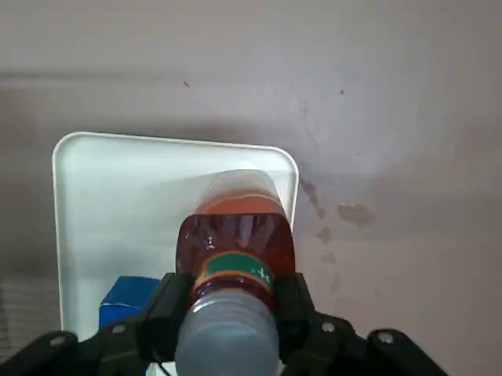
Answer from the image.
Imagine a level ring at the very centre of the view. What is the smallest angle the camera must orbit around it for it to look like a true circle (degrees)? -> 12
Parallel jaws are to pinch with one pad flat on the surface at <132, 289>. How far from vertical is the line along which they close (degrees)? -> 89
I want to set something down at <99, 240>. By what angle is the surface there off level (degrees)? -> 0
